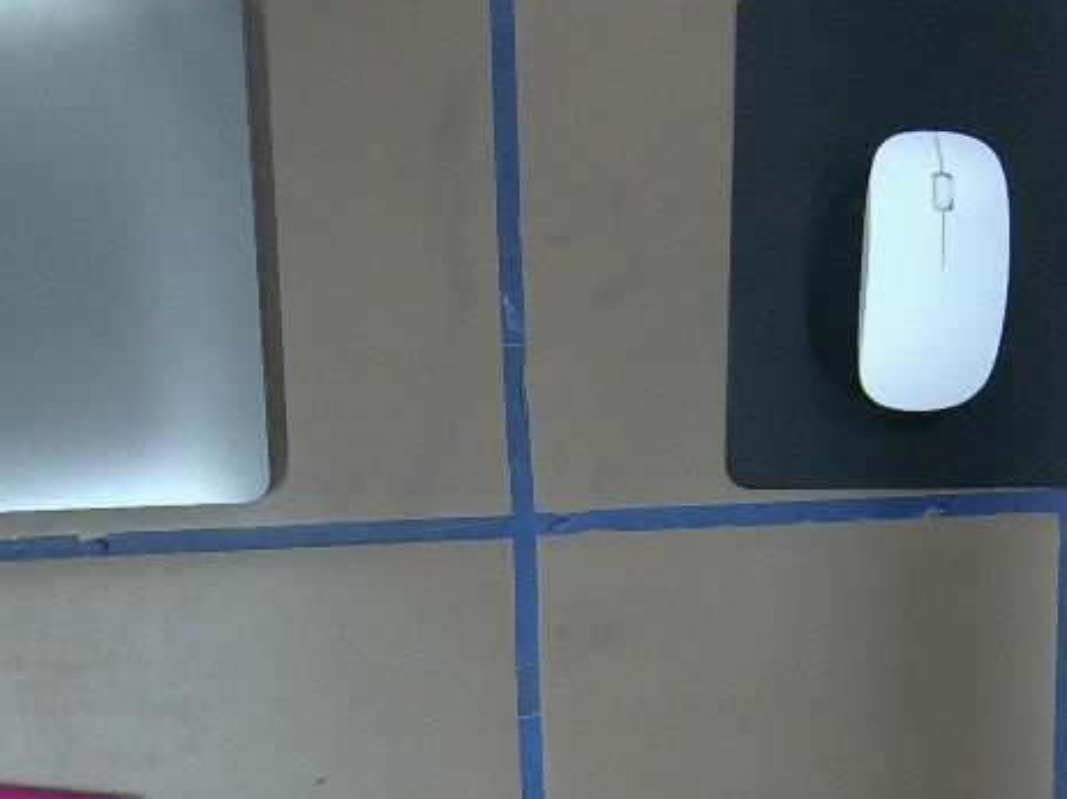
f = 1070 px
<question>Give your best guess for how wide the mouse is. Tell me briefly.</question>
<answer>The mouse is approximately 6.0 cm in width.</answer>
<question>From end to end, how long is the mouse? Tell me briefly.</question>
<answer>A ruler laid along the mouse would read about 11.3 cm.</answer>
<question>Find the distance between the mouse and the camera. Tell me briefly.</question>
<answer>In this image, the depth of the mouse is roughly 43.1 cm.</answer>
